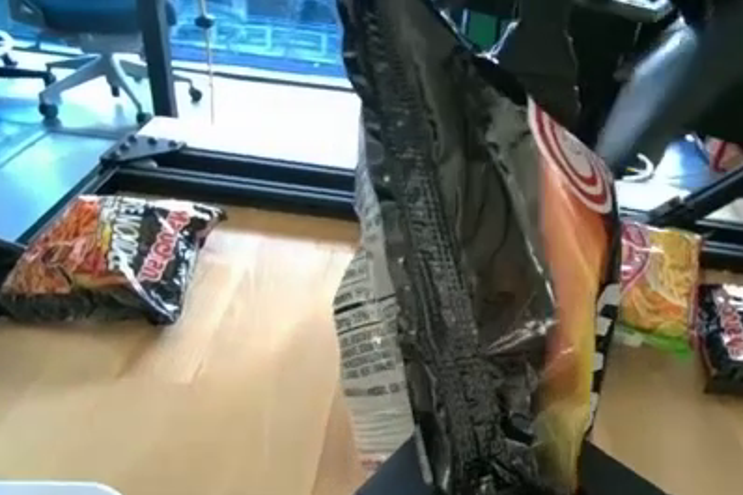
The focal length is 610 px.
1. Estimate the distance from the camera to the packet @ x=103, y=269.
413 mm.
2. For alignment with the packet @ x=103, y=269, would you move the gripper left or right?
Left.
